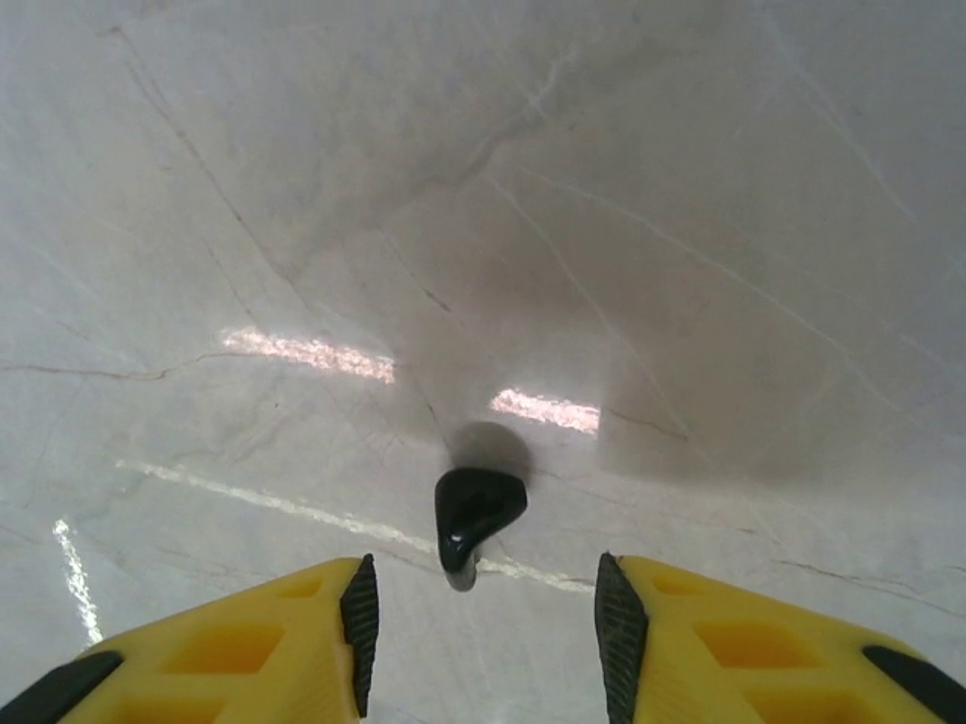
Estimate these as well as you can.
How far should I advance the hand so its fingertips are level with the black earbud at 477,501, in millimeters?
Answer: Close to 15 millimeters.
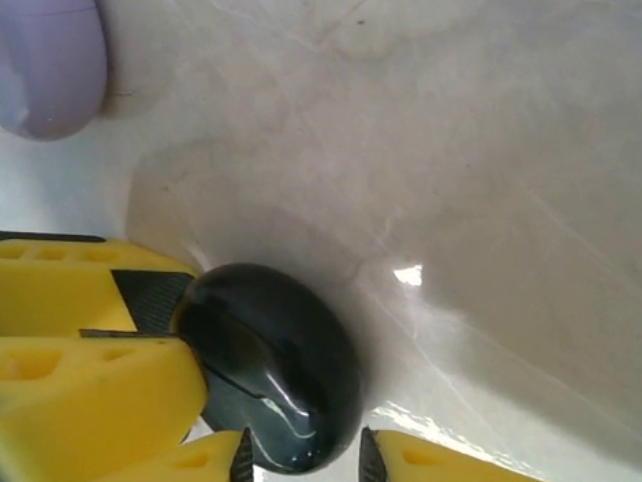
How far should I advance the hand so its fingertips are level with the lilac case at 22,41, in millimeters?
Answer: Close to 51 millimeters.
